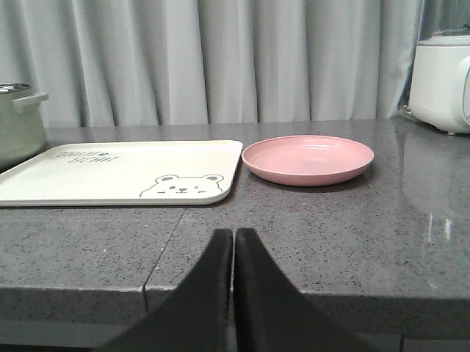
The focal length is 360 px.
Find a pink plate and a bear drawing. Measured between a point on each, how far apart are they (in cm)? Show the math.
Pink plate: at (294, 160), depth ≈ 59.8 cm
Bear drawing: at (172, 185), depth ≈ 53.3 cm
Difference in the image plane ≈ 19.4 cm
Depth difference = 59.8 − 53.3 = 6.5 cm
Straight-line distance = √(difference in the image plane² + depth difference²) = √(19.4² + 6.5²) = 20.5 cm
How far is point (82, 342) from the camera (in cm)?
35.8
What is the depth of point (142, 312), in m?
0.325
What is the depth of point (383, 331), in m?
0.309
